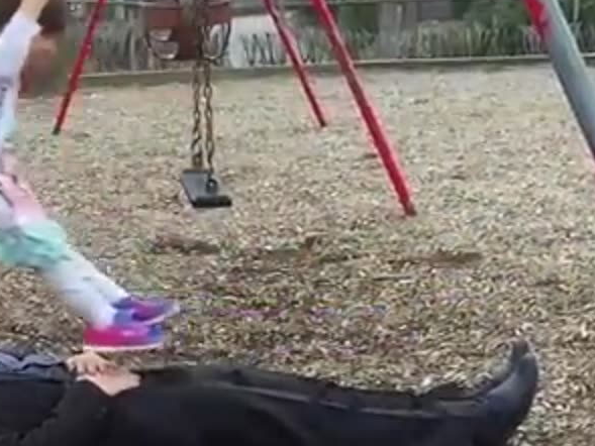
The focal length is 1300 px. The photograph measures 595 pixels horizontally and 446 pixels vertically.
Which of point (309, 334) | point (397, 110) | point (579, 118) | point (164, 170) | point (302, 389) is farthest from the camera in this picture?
point (397, 110)

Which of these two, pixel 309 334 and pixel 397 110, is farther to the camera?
pixel 397 110

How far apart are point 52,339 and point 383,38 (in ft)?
50.5

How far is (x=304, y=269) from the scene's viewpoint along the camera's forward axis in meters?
5.15

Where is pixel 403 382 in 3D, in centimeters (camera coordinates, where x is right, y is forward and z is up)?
(29, 366, -44)

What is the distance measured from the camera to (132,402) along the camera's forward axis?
8.75ft

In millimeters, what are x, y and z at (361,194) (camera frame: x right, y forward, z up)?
(333, 6935, 152)

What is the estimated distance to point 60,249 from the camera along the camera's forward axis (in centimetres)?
327

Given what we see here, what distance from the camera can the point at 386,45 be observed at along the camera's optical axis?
19.1m

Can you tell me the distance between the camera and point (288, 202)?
6.77m

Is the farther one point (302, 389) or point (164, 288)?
point (164, 288)

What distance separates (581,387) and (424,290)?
1.25 m

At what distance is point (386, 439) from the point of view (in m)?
2.78

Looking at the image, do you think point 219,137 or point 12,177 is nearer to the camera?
point 12,177

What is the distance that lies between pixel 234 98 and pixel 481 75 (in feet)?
14.6

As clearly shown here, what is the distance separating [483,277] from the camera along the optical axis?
4931 mm

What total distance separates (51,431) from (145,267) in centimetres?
262

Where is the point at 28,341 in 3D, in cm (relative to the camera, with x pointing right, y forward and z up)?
(-86, 413, -38)

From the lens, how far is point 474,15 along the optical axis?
1944cm

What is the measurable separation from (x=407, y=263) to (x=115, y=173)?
3.15m

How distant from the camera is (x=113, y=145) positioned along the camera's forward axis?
30.5 feet

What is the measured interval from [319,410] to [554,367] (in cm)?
120

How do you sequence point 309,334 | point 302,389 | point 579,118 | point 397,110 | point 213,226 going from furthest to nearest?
1. point 397,110
2. point 213,226
3. point 309,334
4. point 302,389
5. point 579,118
